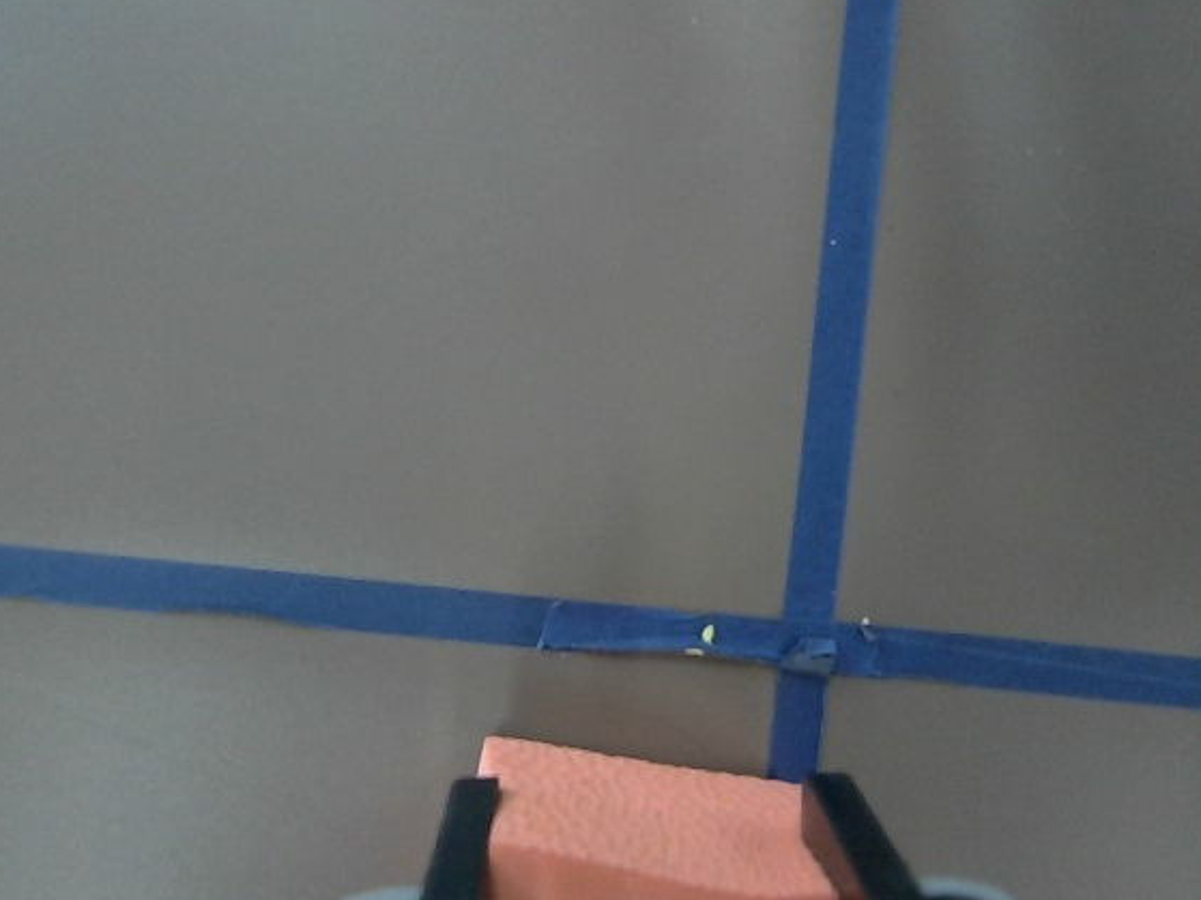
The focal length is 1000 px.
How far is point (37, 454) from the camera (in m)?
0.185
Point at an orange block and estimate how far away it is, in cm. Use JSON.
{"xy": [641, 873], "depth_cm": 12.9}
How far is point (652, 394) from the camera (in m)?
0.189
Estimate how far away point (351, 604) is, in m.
0.184
